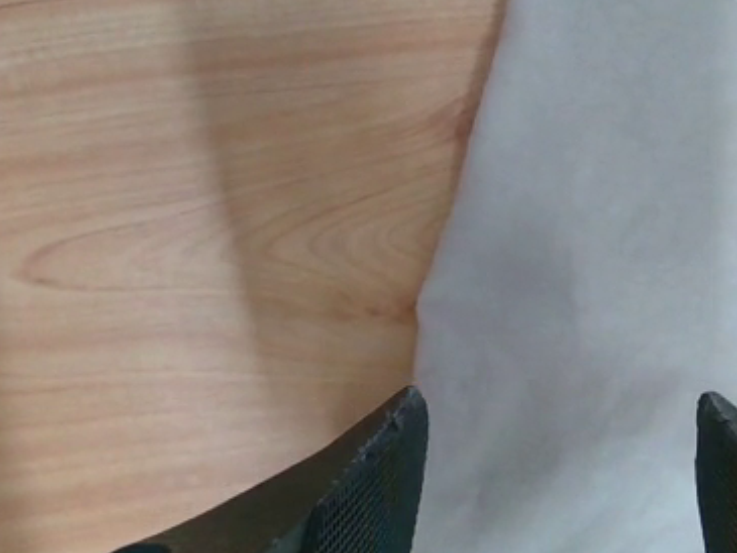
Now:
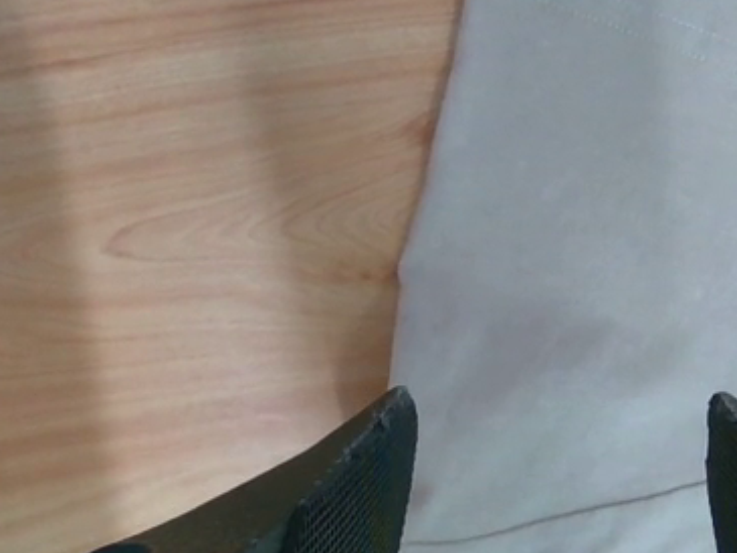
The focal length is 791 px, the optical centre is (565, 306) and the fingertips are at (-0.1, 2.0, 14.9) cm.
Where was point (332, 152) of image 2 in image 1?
[333, 149]
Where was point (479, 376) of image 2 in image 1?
[517, 443]
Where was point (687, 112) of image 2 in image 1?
out of view
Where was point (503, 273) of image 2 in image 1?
[554, 312]
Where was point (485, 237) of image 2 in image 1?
[533, 265]
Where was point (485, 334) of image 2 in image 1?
[527, 390]
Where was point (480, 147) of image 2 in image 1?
[532, 146]
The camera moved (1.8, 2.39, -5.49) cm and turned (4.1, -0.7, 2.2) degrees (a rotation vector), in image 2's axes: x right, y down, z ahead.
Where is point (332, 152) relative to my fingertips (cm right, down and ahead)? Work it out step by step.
Same point in image 1: (333, 149)
Lens distortion: small
With the camera's turn undone = (333, 149) rotated by (-4.1, 0.7, -2.2) degrees = (341, 216)
Parallax in y = 216 - 152 = 64 px
Pixels from centre = 216 - 306 = -90 px
Depth = (focal length * move down - pixels from centre * move ahead) / parallax = (791 * 2.39 - (-90) * (-5.49)) / 64 = (1890.49 - 494.1) / 64 = 1396.39 / 64 = 21.8 cm
Right of the camera = (x - centre x) * depth / focal length = (332 - 565) * 21.8 / 791 = -6.4 cm
Down from the camera = (y - centre y) * depth / focal length = (152 - 306) * 21.8 / 791 = -4.2 cm
From the fingertips = (right, down, depth) - fingertips = (-6.4, -4.2, 21.8) - (-0.1, 2.0, 14.9) = (-6.3, -6.2, 6.9) cm
Would the fingertips close on that exact spot? no
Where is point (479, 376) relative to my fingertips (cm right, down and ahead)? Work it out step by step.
Same point in image 1: (517, 443)
Lens distortion: small
With the camera's turn undone = (517, 443) rotated by (-4.1, 0.7, -2.2) degrees = (533, 504)
Parallax in y = 504 - 376 = 128 px
Pixels from centre = 504 - 306 = 198 px
Depth = (focal length * move down - pixels from centre * move ahead) / parallax = (791 * 2.39 - 198 * (-5.49)) / 128 = (1890.49 - (-1087.02)) / 128 = 2977.51 / 128 = 23.3 cm
Right of the camera = (x - centre x) * depth / focal length = (479 - 565) * 23.3 / 791 = -2.5 cm
Down from the camera = (y - centre y) * depth / focal length = (376 - 306) * 23.3 / 791 = 2.1 cm
From the fingertips = (right, down, depth) - fingertips = (-2.5, 2.1, 23.3) - (-0.1, 2.0, 14.9) = (-2.4, 0.1, 8.4) cm
Would the fingertips close on that exact spot? no
